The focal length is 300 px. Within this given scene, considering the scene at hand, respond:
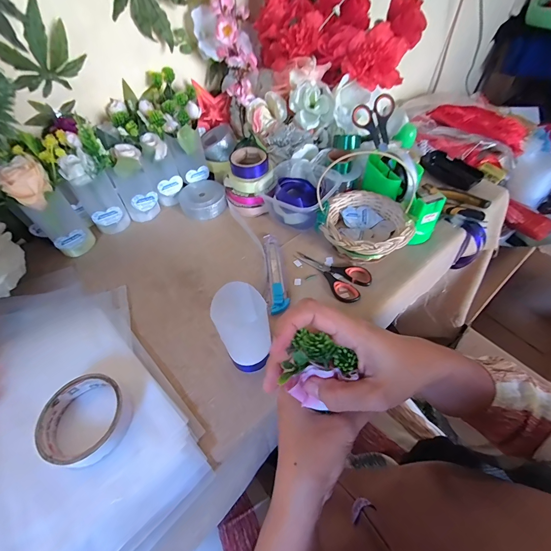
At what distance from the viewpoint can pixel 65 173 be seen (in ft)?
1.405

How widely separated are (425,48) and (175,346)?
136.9cm

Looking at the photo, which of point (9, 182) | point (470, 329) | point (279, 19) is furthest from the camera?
point (470, 329)

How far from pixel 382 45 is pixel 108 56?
423 millimetres

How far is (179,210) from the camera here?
559 millimetres

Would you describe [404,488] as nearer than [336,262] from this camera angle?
Yes

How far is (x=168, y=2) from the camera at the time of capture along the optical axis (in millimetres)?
469

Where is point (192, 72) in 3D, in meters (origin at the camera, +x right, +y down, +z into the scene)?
(-0.152, -0.370, 0.555)

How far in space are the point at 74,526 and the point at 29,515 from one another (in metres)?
0.046

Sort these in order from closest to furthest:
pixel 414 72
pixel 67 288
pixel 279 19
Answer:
pixel 67 288 < pixel 279 19 < pixel 414 72

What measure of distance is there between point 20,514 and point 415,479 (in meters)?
0.389

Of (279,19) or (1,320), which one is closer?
(1,320)

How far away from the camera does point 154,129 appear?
490 millimetres

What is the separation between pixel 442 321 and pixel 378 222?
389 mm

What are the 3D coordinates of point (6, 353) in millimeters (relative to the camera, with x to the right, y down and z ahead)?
(-346, 100, 390)

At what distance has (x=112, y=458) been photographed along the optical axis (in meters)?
0.311

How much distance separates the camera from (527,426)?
280mm

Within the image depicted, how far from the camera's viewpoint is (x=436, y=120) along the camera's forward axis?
0.936 m

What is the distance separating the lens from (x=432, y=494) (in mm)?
294

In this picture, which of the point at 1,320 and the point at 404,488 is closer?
the point at 404,488

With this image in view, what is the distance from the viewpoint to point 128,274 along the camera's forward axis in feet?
1.525

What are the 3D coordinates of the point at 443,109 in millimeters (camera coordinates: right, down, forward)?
(520, -514, 942)

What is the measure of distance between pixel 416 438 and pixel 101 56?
0.731m
